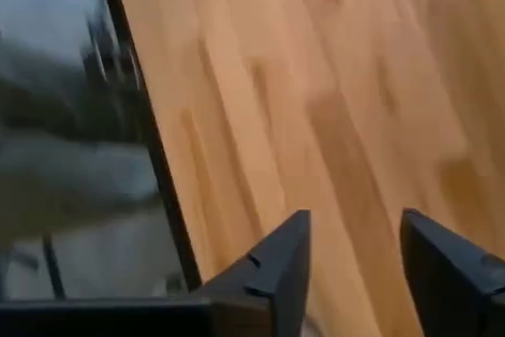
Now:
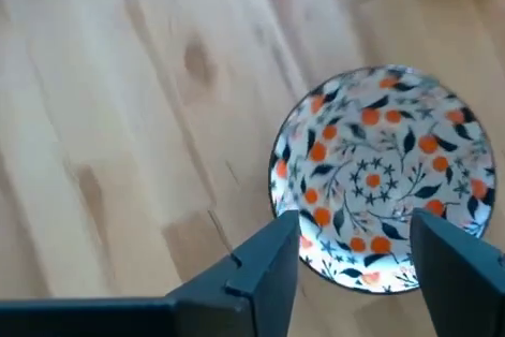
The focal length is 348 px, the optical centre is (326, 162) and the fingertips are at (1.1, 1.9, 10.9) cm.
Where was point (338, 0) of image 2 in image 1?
out of view
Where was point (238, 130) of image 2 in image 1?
[359, 36]
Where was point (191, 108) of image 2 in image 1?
[326, 20]
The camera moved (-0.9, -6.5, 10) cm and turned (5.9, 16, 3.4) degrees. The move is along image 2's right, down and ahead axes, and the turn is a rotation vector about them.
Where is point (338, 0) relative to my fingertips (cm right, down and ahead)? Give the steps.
Match in image 1: out of view, so can't triangulate
Estimated depth ~ 25.0 cm
Right of the camera = (x - centre x) * depth / focal length = (338 - 326) * 25.0 / 348 = 0.9 cm
Down from the camera = (y - centre y) * depth / focal length = (0 - 162) * 25.0 / 348 = -11.6 cm
Offset = (right, down, depth) - fingertips = (0.9, -11.6, 25.0) - (1.1, 1.9, 10.9) = (-0.2, -13.5, 14.1) cm
Between the fingers? no
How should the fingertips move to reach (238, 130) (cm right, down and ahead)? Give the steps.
Match in image 1: (359, 36)
Lens distortion: small
Corrected for the turn = (359, 36) rotated by (-5.9, -16, -3.4) degrees = (255, 75)
Parallax in y = 75 - 130 = -55 px
Pixels from centre = 75 - 162 = -87 px
Depth = (focal length * move down - pixels from centre * move ahead) / parallax = (348 * (-6.5) - (-87) * 10) / (-55) = (-2262 - (-870)) / (-55) = -1392 / (-55) = 25.3 cm
Right of the camera = (x - centre x) * depth / focal length = (238 - 326) * 25.3 / 348 = -6.4 cm
Down from the camera = (y - centre y) * depth / focal length = (130 - 162) * 25.3 / 348 = -2.3 cm
Offset = (right, down, depth) - fingertips = (-6.4, -2.3, 25.3) - (1.1, 1.9, 10.9) = (-7.5, -4.2, 14.4) cm
Between the fingers? no
